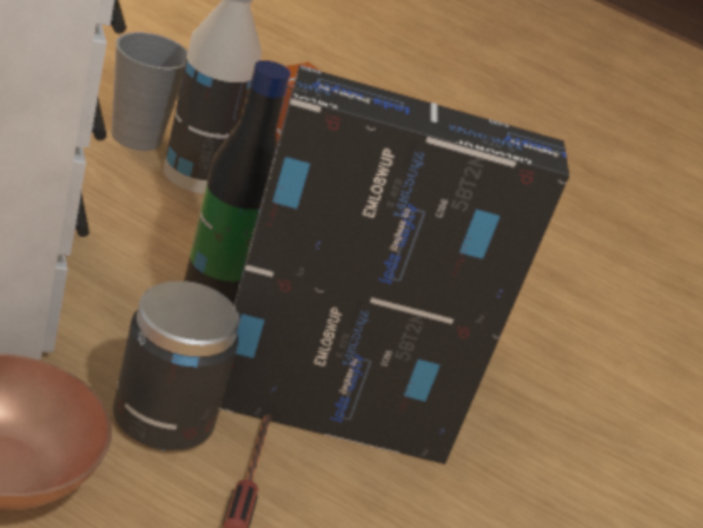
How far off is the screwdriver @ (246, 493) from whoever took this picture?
It's roughly 37.6in from the lens.

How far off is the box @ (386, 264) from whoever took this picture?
It's roughly 38.1in from the lens.

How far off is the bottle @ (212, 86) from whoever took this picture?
It's roughly 49.2in from the lens.

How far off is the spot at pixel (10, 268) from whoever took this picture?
It's roughly 38.1in from the lens.

